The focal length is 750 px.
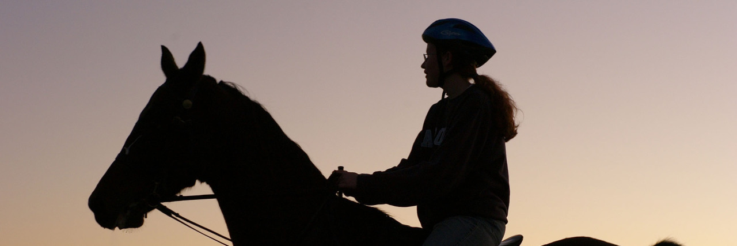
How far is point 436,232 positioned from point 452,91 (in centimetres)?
90

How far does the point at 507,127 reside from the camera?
174 inches

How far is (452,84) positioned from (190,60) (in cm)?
160

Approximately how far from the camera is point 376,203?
4.32 meters

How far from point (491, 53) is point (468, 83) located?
0.28 meters

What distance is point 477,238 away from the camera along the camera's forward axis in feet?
14.0

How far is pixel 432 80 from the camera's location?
4707 mm

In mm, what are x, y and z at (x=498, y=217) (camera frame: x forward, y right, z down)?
(4391, 760, 553)

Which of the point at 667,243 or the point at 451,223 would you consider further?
the point at 667,243

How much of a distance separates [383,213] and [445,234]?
0.55m

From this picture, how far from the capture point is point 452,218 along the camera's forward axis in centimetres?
434

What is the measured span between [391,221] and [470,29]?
1315 mm

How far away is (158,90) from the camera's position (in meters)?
4.32

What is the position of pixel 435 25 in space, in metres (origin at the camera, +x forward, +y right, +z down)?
(4.82, 0.43, -0.62)

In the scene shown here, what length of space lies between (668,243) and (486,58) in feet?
7.69

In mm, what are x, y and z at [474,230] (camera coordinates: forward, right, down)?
(4281, 606, 611)

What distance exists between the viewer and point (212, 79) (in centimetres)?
453

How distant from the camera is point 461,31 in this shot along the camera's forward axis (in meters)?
4.70

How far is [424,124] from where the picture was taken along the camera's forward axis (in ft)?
16.4

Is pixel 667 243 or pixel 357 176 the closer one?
pixel 357 176

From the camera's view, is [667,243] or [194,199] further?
[667,243]
